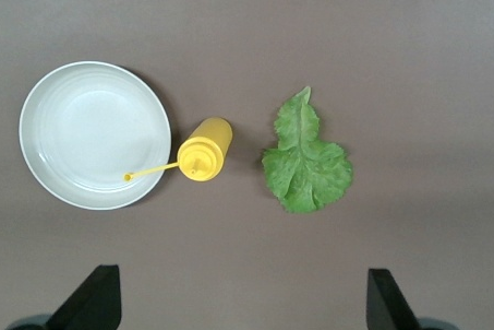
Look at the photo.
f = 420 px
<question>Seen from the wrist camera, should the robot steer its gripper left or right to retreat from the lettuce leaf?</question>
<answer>left</answer>
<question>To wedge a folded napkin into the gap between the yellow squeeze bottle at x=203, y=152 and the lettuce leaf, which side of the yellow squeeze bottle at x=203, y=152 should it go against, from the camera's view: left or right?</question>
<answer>right</answer>
